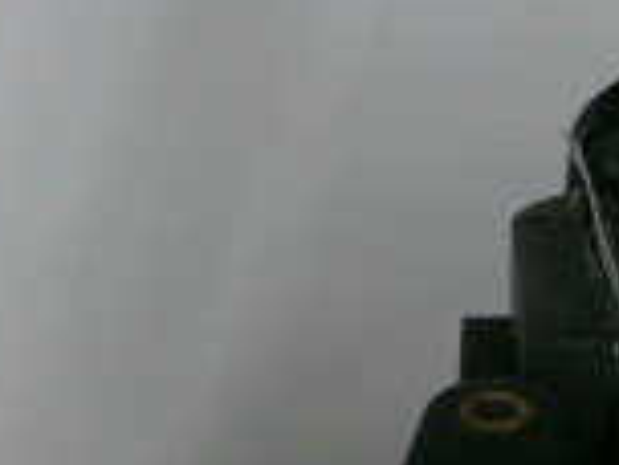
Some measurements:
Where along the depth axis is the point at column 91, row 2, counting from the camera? 27.6 cm
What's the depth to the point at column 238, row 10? 26.5 cm
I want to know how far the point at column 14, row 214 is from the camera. 27.4 cm
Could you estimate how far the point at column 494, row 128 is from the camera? 24.4 cm
